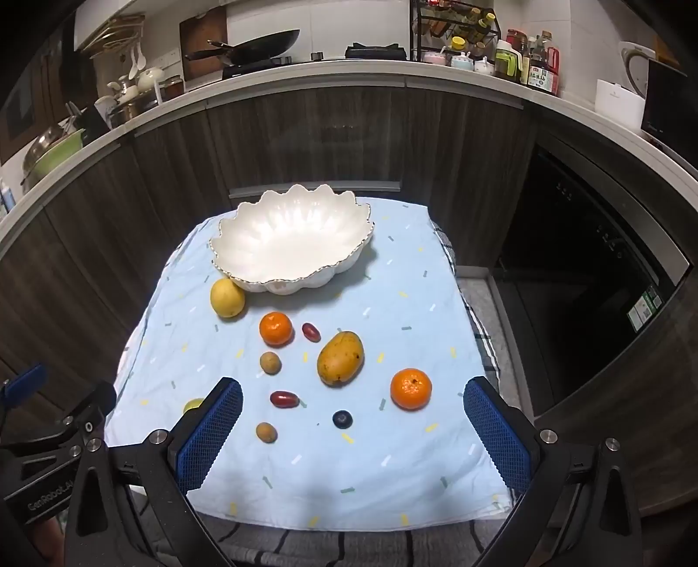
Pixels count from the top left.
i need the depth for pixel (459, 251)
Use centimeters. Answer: 95.7 centimetres
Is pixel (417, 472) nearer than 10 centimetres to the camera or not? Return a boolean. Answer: False
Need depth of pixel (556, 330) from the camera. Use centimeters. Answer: 56.5 centimetres
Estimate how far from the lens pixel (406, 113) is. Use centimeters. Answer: 59.9 centimetres
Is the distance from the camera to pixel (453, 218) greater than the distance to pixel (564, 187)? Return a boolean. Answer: True
